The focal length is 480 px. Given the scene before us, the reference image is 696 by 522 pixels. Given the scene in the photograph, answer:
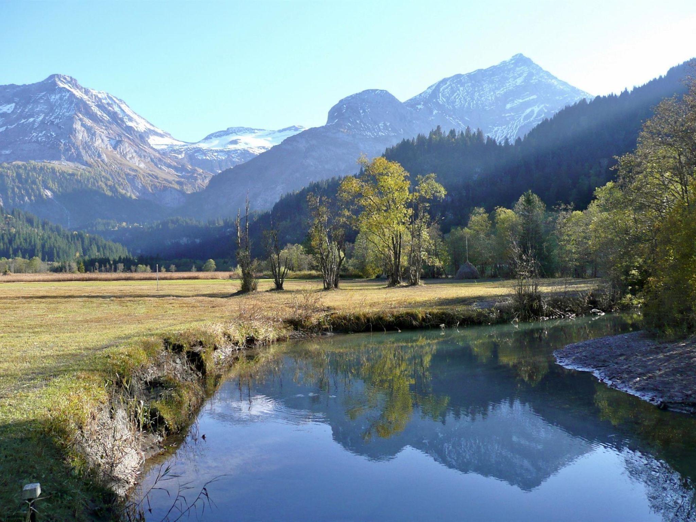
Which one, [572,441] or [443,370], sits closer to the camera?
[572,441]

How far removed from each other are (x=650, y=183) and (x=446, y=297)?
583 inches

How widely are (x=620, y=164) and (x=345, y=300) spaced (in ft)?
61.8

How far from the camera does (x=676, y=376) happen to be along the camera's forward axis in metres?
15.0

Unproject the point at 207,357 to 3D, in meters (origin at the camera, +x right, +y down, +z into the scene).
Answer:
(-5.54, 3.81, 18.75)

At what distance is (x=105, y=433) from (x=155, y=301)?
90.1 ft

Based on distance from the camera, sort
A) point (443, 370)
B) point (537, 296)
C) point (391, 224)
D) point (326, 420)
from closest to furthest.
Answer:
point (326, 420) → point (443, 370) → point (537, 296) → point (391, 224)

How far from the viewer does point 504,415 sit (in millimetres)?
13430

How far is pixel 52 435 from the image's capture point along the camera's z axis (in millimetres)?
8008

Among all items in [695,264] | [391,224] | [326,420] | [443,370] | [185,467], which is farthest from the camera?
[391,224]

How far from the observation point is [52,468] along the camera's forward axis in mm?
7238

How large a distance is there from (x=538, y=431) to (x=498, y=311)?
1927cm

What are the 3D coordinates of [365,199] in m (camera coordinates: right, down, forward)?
(1.80, -6.22, 48.03)

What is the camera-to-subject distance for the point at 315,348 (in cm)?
2370

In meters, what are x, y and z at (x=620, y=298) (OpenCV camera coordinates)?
(18.83, 2.57, 32.91)

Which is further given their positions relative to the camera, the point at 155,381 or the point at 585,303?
the point at 585,303

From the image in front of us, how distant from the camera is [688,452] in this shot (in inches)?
410

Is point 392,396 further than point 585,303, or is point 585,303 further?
point 585,303

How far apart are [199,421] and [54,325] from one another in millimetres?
12202

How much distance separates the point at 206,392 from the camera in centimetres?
1609

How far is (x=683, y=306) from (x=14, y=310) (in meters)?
34.1

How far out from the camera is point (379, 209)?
1881 inches

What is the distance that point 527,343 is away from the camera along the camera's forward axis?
2403cm
